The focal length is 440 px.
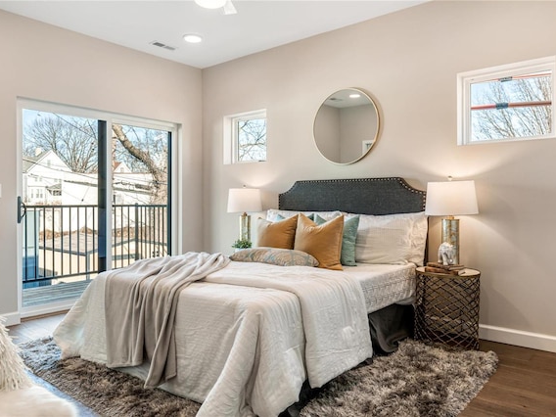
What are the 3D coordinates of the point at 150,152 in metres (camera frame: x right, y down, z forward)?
(-1.50, -0.66, 5.13)

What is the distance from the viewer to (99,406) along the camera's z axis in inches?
88.9

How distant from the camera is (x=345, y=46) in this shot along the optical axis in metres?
4.16

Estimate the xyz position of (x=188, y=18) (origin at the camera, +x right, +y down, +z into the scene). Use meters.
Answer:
(-0.81, -1.72, 3.95)

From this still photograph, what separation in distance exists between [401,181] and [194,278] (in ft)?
6.64

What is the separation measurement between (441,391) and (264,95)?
348 cm

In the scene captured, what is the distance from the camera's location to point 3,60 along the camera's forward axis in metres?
3.78

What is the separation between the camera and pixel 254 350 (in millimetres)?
2012

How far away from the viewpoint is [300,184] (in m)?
4.44

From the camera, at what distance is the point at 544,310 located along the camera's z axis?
123 inches

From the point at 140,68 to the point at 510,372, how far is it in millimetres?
4437

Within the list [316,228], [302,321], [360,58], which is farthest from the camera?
[360,58]

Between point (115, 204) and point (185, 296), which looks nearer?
point (185, 296)

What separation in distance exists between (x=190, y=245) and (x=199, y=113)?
1655mm

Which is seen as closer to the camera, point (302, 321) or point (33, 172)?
point (302, 321)

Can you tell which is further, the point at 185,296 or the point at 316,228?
the point at 316,228

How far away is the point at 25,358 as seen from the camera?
293 cm

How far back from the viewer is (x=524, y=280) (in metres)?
3.20

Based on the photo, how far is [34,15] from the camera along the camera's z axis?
3.88 metres

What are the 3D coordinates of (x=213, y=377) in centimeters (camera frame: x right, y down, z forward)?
(-32, 85, 219)

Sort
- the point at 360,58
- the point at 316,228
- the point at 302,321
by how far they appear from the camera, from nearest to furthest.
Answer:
the point at 302,321
the point at 316,228
the point at 360,58

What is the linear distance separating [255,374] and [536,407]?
1.49 m

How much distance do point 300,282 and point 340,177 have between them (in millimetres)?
1939
